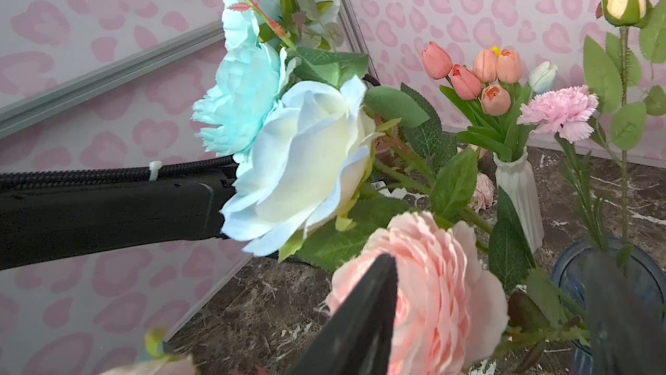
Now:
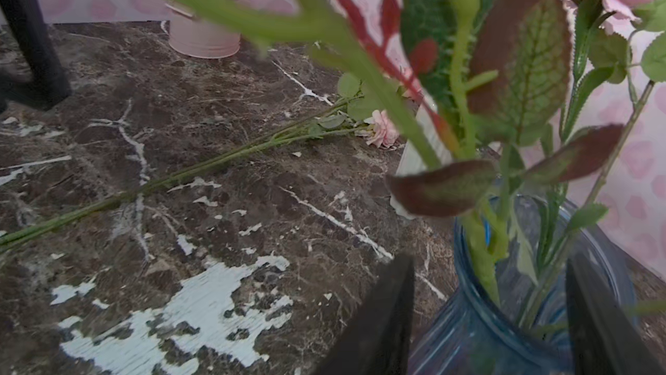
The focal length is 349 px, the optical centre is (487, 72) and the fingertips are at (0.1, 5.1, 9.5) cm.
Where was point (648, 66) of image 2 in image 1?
[618, 140]
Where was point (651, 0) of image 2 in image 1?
[597, 103]
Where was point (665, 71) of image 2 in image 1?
[627, 142]
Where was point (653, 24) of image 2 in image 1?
[607, 106]
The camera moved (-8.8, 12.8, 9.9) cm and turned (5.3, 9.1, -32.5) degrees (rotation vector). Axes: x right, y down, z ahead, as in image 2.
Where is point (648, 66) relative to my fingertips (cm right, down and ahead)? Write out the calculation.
Same point in image 1: (618, 140)
Lens distortion: small
Without the rotation = (618, 140) rotated by (-5.3, -9.1, 32.5) degrees = (499, 214)
Disparity in x = 499 − 648 = -149 px
Pixels from centre = 499 − 487 = 12 px
Depth = (focal length × move right − pixels from centre × move ahead) / disparity = (349 × (-8.8) − 12 × 9.9) / (-149) = (-3071.2 − 118.8) / (-149) = -3190 / (-149) = 21.4 cm
Right of the camera = (x − centre x) × depth / focal length = (648 − 487) × 21.4 / 349 = 9.9 cm
Down from the camera = (y − centre y) × depth / focal length = (66 − 72) × 21.4 / 349 = -0.4 cm
Offset = (right, down, depth) − fingertips = (9.9, -0.4, 21.4) − (0.1, 5.1, 9.5) = (9.8, -5.5, 11.9) cm
Between the fingers? no
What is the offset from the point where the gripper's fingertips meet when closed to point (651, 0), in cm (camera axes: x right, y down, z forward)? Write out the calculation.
Same point in image 1: (597, 103)
Lens distortion: small
Without the rotation = (597, 103) rotated by (-5.3, -9.1, 32.5) degrees = (501, 172)
Disparity in y = 172 − 0 = 172 px
Pixels from centre = 172 − 72 = 100 px
Depth = (focal length × move down − pixels from centre × move ahead) / disparity = (349 × 12.8 − 100 × 9.9) / 172 = (4467.2 − 990) / 172 = 3477.2 / 172 = 20.2 cm
Right of the camera ≈ 9.5 cm
Down from the camera ≈ -3.9 cm
Offset = (right, down, depth) − fingertips = (9.5, -3.9, 20.2) − (0.1, 5.1, 9.5) = (9.4, -9.0, 10.7) cm
Between the fingers? no
